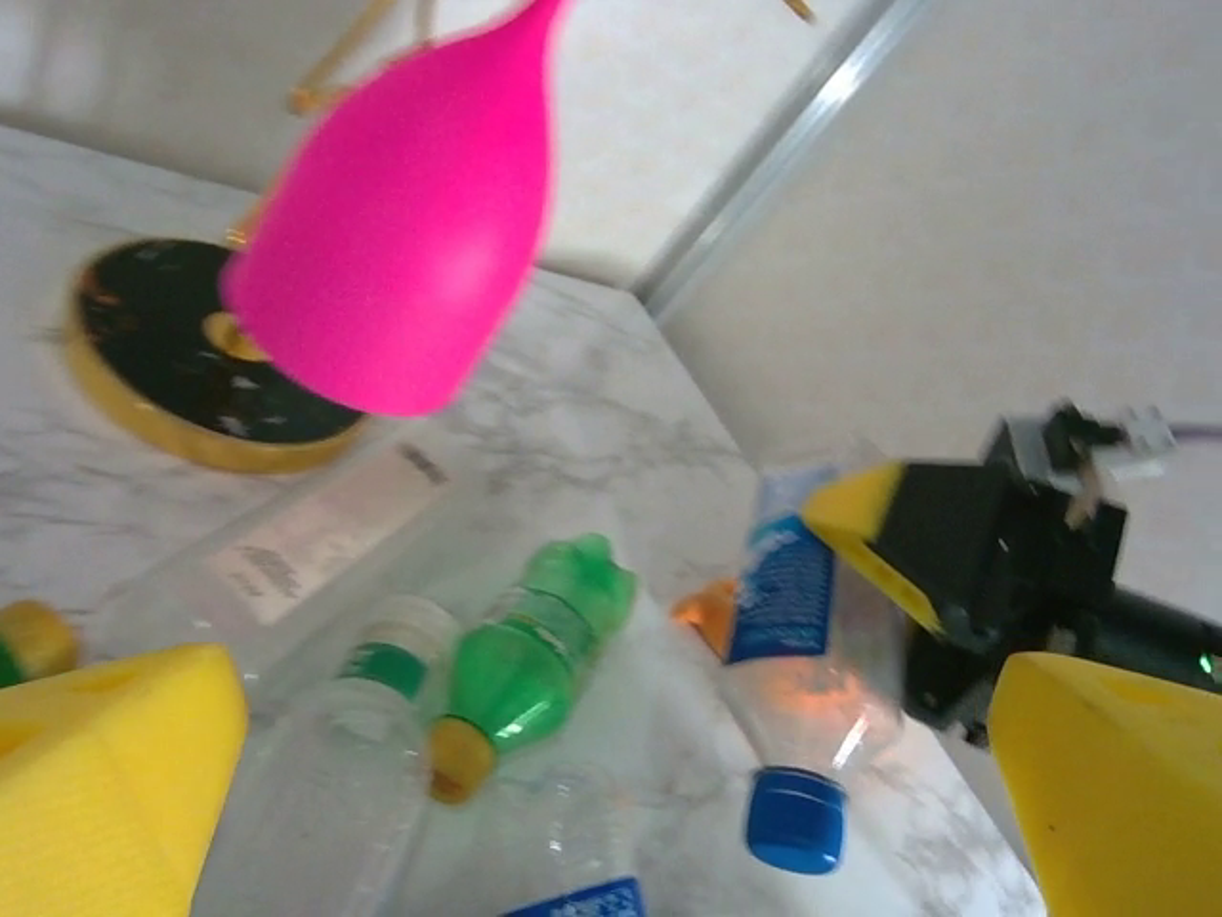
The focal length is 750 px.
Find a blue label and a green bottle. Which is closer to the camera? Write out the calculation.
Blue label: at (783, 600), depth ≈ 25.9 cm
Green bottle: at (520, 669), depth ≈ 31.9 cm
Compare the depths: 25.9 < 31.9
Answer: blue label
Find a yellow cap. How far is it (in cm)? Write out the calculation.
Pixel: (464, 755)
Edge pixels: (463, 721), (463, 801)
Apparent size = 801 - 721 = 80 px
Actual size ≈ 3.0 cm
Distance from the camera = focal length · actual size / apparent size = 750 · 3.0 / 80 = 28.1 cm
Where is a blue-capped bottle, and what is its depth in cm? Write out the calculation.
Pixel: (808, 640)
Edge pixels: (722, 694), (901, 639)
Apparent size = √((901 - 722)² + (694 - 639)²) = 187 px
Actual size ≈ 6.7 cm
Distance from the camera = focal length · actual size / apparent size = 750 · 6.7 / 187 = 26.9 cm
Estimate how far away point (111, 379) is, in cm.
33.0
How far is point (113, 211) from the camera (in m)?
0.424
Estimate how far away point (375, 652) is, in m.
0.294
